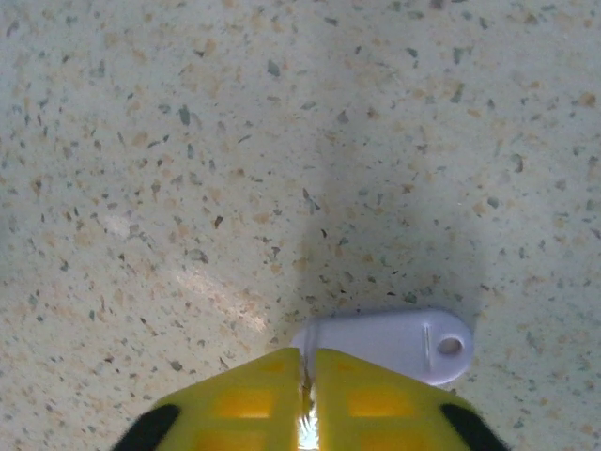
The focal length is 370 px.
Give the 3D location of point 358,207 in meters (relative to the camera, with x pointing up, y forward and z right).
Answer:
(0.006, 0.095, 0.014)

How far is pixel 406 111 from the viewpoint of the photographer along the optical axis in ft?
0.29

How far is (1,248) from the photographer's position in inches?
4.50

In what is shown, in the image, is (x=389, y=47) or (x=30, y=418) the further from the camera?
(x=30, y=418)

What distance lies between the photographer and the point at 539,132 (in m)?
0.09

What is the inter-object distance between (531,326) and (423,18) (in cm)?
8.1

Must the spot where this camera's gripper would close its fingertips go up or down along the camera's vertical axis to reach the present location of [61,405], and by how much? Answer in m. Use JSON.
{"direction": "down", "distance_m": 0.025}

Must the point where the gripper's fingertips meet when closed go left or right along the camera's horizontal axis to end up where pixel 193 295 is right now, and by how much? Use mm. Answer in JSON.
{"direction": "left", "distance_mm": 33}

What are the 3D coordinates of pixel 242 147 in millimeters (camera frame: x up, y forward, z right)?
(22, 97, -16)

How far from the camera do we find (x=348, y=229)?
3.80 inches

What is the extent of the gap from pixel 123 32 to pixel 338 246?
0.08m

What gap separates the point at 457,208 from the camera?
91mm

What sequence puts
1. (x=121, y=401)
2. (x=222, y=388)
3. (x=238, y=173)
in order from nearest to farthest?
(x=222, y=388)
(x=238, y=173)
(x=121, y=401)

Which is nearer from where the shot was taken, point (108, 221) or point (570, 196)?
point (570, 196)

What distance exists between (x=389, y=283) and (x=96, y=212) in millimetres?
86

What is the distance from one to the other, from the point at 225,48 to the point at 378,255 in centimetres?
6.6

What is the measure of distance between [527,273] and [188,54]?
103 millimetres

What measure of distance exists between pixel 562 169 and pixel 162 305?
11.2 cm

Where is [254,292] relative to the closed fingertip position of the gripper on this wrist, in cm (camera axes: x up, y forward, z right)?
(1.7, 1.1, -1.5)

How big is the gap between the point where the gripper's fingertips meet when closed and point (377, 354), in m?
0.02

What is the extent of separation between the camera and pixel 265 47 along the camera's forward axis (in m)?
0.09

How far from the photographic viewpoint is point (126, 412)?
11.9cm

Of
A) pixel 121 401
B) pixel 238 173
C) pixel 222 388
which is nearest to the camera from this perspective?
pixel 222 388

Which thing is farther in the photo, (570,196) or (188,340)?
(188,340)

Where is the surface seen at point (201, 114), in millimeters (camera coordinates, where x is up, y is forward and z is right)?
(30, 97, -26)

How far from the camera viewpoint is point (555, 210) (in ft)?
0.29

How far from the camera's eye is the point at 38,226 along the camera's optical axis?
4.36 inches
